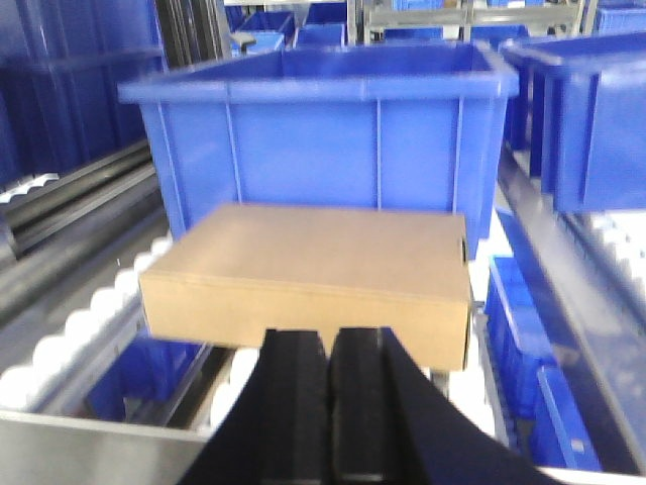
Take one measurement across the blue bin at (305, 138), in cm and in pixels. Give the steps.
Real size ≈ 33.2 cm
Edges: (145, 127), (499, 153)
Apparent size = sqrt((499 - 145)^2 + (153 - 127)^2) = 355 px
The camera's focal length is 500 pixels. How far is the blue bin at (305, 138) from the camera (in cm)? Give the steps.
Distance = focal length * real size / apparent size = 500 * 33.2 / 355 = 46.8 cm
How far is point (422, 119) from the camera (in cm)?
42.5
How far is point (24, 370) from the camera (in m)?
0.356
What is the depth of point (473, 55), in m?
0.720
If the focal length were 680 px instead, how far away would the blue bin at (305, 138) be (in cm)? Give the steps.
Distance = focal length * real size / apparent size = 680 * 33.2 / 355 = 63.6 cm
